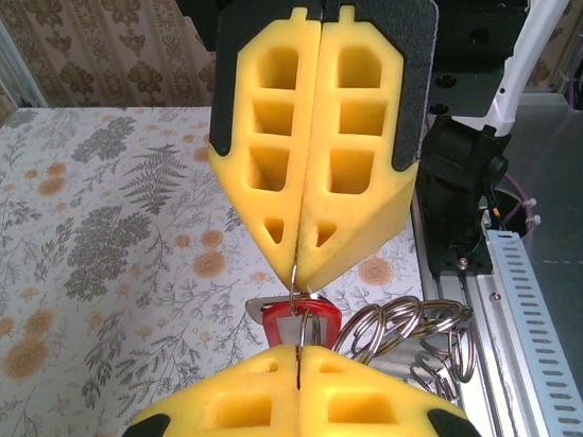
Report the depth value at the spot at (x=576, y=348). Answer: 0.421 m
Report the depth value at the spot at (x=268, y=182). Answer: 0.113 m
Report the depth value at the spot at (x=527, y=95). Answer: 0.722 m
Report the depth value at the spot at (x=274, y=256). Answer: 0.099 m
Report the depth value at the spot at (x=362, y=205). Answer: 0.095 m
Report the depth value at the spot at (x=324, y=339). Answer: 0.108 m
